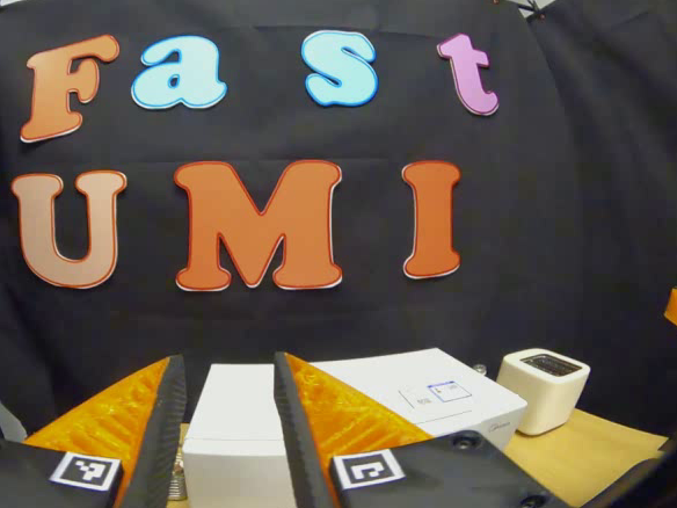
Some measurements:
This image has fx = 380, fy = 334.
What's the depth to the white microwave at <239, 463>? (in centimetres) 37.7
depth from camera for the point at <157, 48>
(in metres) 0.741
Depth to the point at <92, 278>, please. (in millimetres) 753
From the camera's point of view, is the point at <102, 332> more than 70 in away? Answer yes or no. no
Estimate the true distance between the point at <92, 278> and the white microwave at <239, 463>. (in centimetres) 65.0
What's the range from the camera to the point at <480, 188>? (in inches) 38.7
